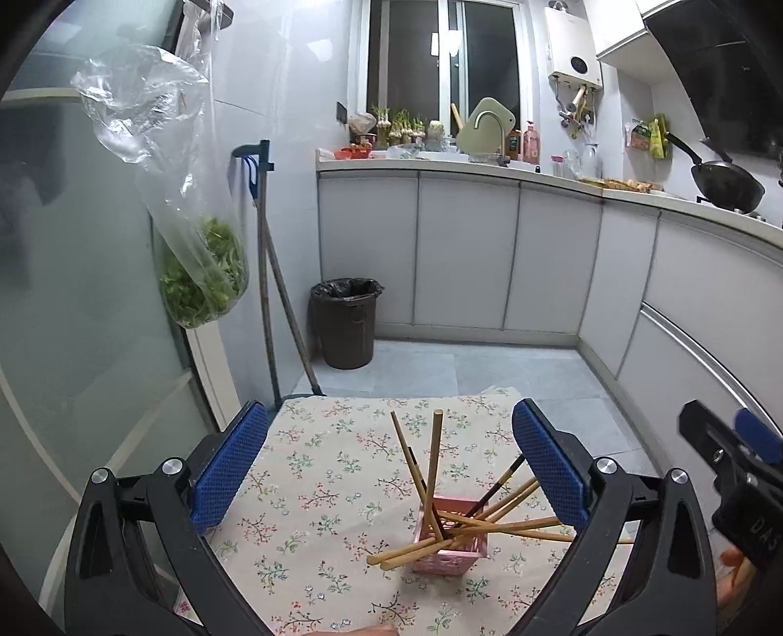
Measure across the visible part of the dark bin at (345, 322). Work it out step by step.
Actual size ≈ 37.1 cm
Edge pixels: (334, 368), (348, 278)
Apparent size = sqrt((348 - 334)^2 + (368 - 278)^2) = 91 px
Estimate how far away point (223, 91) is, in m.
0.435
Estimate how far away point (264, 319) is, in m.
0.670
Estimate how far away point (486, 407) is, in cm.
55.8
